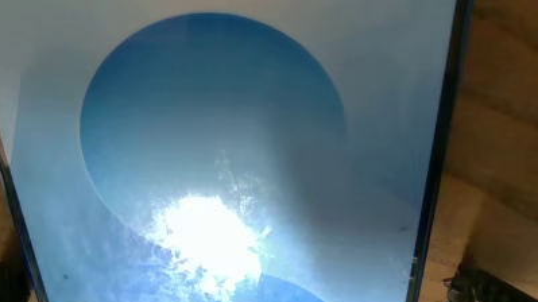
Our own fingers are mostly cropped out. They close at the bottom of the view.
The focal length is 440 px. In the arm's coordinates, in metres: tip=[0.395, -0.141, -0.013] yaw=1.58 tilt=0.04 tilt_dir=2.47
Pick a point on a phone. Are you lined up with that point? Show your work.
Phone: at (213, 33)
Going straight down, the gripper lands at: (235, 288)
Offset right in the picture ≈ -0.003 m
Offset up in the picture ≈ 0.056 m
Picture right, in the arm's axes = (cos(yaw), sin(yaw)) = (cos(1.58), sin(1.58)) = (-0.009, 1.000)
Picture up, in the arm's axes = (-sin(yaw), cos(yaw)) = (-1.000, -0.009)
Move = offset right × picture right + offset up × picture up = -0.003 × (-0.009, 1.000) + 0.056 × (-1.000, -0.009) = (-0.056, -0.004) m
Goal = tip + move = (0.395, -0.141) + (-0.056, -0.004) = (0.339, -0.145) m
Length of the move = √((-0.056)² + (-0.004)²) = 0.056 m
Lined up (within 0.02 m)? 0.056 ≥ 0.02, so no
